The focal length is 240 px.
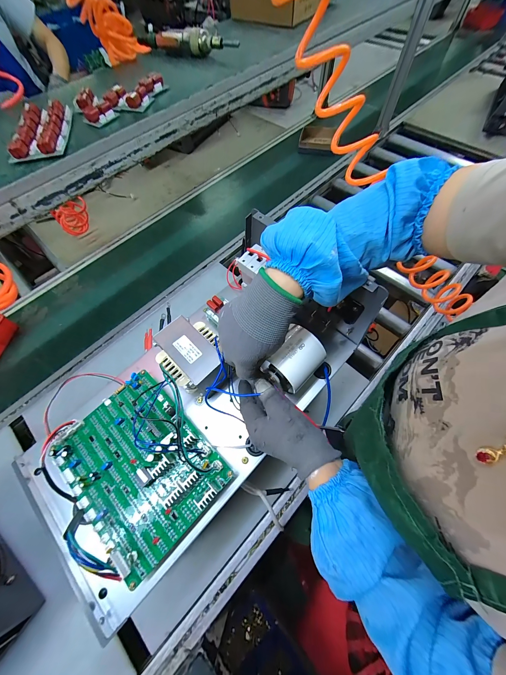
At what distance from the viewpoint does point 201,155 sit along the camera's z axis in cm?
101.6

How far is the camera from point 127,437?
336 mm

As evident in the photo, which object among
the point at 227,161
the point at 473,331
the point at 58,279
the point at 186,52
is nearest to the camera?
the point at 473,331

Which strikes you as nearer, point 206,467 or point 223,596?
point 206,467

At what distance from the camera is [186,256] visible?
0.811m

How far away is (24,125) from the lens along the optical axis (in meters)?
0.421

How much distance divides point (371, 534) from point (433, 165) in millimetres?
368

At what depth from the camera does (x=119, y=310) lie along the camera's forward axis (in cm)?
73.9

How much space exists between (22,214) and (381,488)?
2.146ft

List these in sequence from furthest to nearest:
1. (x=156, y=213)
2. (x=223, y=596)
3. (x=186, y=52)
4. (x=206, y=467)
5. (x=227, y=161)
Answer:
(x=227, y=161), (x=156, y=213), (x=186, y=52), (x=223, y=596), (x=206, y=467)

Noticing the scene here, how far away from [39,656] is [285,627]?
0.600 meters

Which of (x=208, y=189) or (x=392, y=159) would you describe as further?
(x=392, y=159)

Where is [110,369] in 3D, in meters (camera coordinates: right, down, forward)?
(-0.413, 0.094, 0.689)

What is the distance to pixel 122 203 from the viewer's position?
967 mm

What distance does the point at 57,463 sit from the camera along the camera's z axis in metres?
0.318

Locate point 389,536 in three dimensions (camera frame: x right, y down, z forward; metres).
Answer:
(0.122, 0.177, 0.212)

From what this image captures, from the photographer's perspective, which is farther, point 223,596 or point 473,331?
point 223,596

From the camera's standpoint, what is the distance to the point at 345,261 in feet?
0.804

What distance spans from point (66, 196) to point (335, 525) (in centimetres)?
64.8

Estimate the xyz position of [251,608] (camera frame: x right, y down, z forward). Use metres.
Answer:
(-0.003, 0.793, 0.693)

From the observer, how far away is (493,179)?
199 millimetres

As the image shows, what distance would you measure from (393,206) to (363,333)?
177 millimetres

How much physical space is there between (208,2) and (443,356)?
1.544 meters
